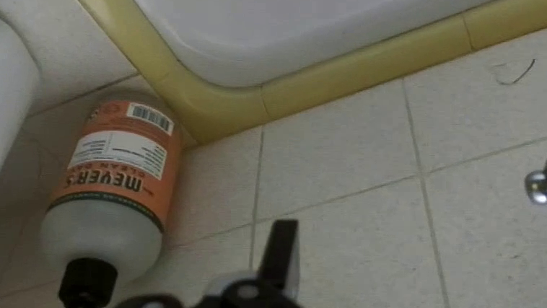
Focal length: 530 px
Operator: Camera-to-orange-labelled soap bottle @ (122, 162) range?
Robot: 33.2 centimetres
Operator: Check: point (268, 60) nearer than 90 centimetres to camera? (Y/N)
Robot: Y
Operator: Which has more distance from the camera: point (523, 198) or point (492, 14)?
Robot: point (492, 14)
Operator: From point (539, 260), how far is the orange-labelled soap bottle @ (122, 162)?
Robot: 24.0 centimetres
Operator: Find the depth of point (0, 10).
Robot: 34.5 centimetres
Operator: Of point (58, 60) and point (539, 260), which sits deeper in the scene?
Robot: point (58, 60)
Operator: From this vantage point, how far off is point (523, 8)?
Robot: 33.6 centimetres
Operator: Point (523, 8) to point (523, 198), how far?
Robot: 14.6 centimetres
